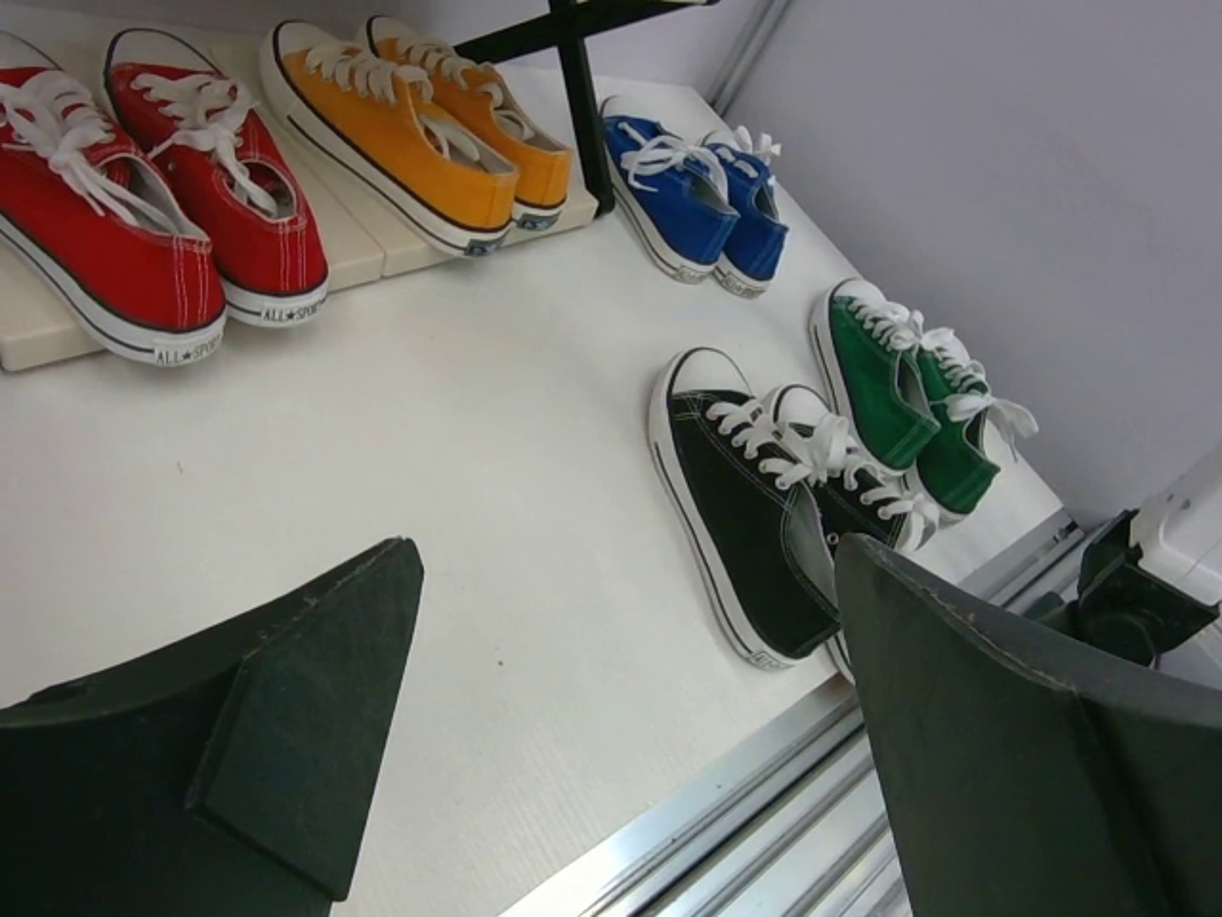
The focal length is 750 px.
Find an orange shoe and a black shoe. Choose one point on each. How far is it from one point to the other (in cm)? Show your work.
Orange shoe: pixel (367, 109), depth ≈ 52.7 cm
Black shoe: pixel (739, 491), depth ≈ 49.7 cm
Offset across the image ≈ 37.5 cm
Depth offset = 52.7 - 49.7 = 3.0 cm
Distance = √(offset across the image² + depth offset²) = √(37.5² + 3.0²) = 37.6 cm
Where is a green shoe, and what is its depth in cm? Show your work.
Position in the image: (863, 335)
Edge pixels: (828, 385), (918, 368)
Apparent size = √((918 - 828)² + (385 - 368)²) = 92 px
Physical size ≈ 7.9 cm
Distance from the camera = focal length × physical size / apparent size = 750 × 7.9 / 92 = 64.4 cm
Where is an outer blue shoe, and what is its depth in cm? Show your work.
Position in the image: (673, 186)
Edge pixels: (622, 207), (713, 155)
Apparent size = √((713 - 622)² + (207 - 155)²) = 105 px
Physical size ≈ 10.1 cm
Distance from the camera = focal length × physical size / apparent size = 750 × 10.1 / 105 = 72.1 cm
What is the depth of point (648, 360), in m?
0.617
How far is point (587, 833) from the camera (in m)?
0.375
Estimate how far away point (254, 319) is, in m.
0.424
